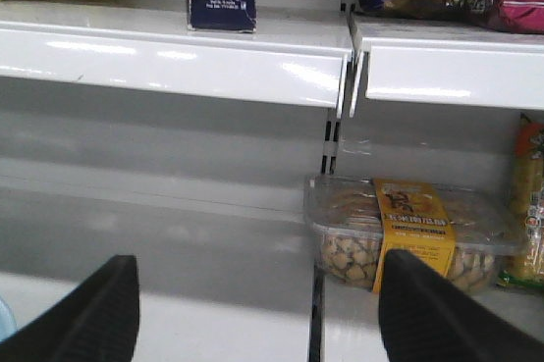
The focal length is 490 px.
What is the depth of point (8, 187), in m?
0.77
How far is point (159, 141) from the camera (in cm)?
69.7
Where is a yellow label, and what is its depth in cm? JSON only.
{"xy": [414, 221], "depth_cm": 53.4}
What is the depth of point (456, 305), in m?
0.09
